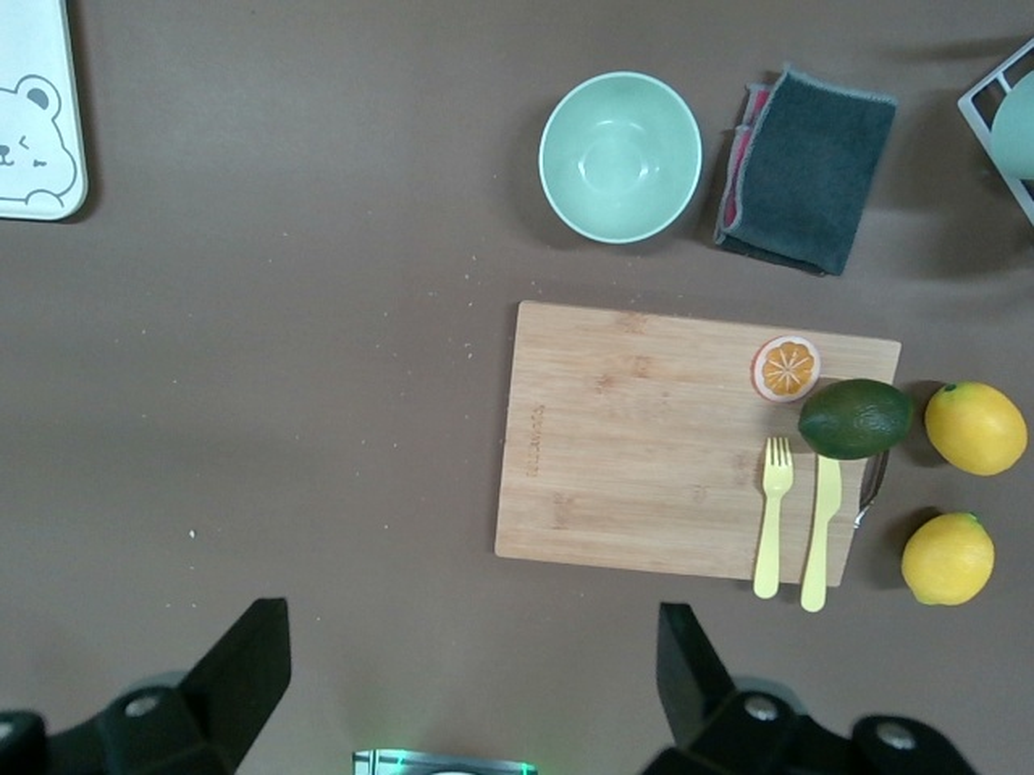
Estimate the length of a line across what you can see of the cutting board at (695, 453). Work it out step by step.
True span: about 23.6 cm
Edge pixels: (684, 573), (709, 322)
Apparent span = sqrt((709 - 684)^2 + (573 - 322)^2) = 252 px
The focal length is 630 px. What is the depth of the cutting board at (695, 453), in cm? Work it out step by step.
Distance = focal length * true span / apparent span = 630 * 23.6 / 252 = 59.0 cm
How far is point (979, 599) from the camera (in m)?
0.603
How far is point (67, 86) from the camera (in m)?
0.499
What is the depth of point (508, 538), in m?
0.580
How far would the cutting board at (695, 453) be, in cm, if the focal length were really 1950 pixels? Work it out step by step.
Distance = focal length * true span / apparent span = 1950 * 23.6 / 252 = 182.6 cm
